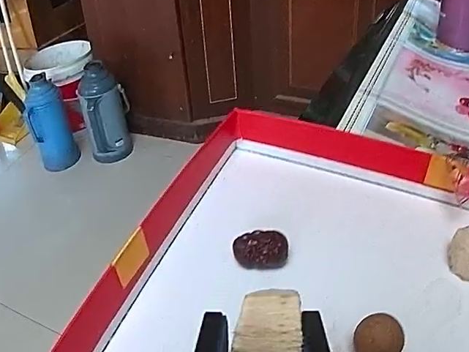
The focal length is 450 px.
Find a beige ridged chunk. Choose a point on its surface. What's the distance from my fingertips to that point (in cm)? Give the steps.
Where the fingertips would meet: pixel (257, 331), depth ≈ 13.1 cm
Beige ridged chunk: pixel (268, 331), depth ≈ 10.6 cm
Ahead = object depth − fingertip depth = 10.6 − 13.1 = -2.5 cm
Right of the fingertips ≈ 0.3 cm
Down from the fingertips ≈ -0.6 cm
Straight-line distance = √(ahead² + right² + down²) = √((-2.5)² + 0.3² + (-0.6)²) = 2.6 cm
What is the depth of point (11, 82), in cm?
175.2
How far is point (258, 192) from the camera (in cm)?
26.1
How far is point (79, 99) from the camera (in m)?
1.462
